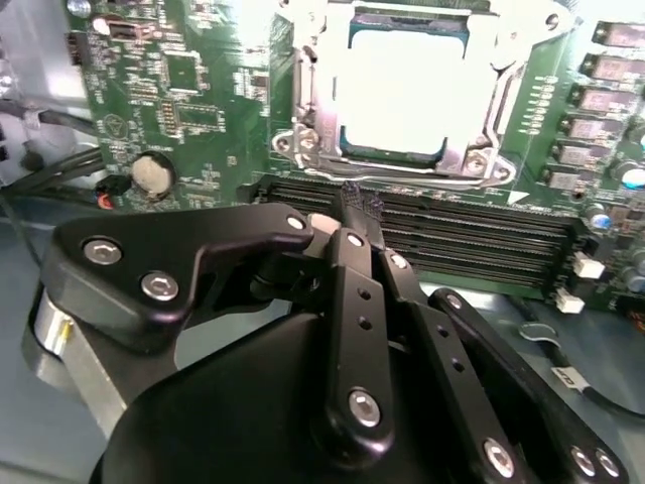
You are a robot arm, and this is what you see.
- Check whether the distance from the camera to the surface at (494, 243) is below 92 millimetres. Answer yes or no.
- no
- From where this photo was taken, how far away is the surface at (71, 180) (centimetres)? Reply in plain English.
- The z-distance from the camera to the surface at (71, 180) is 23.6 centimetres.
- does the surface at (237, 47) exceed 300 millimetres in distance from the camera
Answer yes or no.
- no
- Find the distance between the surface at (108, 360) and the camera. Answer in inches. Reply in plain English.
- From the viewpoint of this photo, the surface at (108, 360) is 2.6 inches away.
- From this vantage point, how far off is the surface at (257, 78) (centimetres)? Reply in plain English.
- Measured from the camera, the surface at (257, 78) is 16.5 centimetres away.
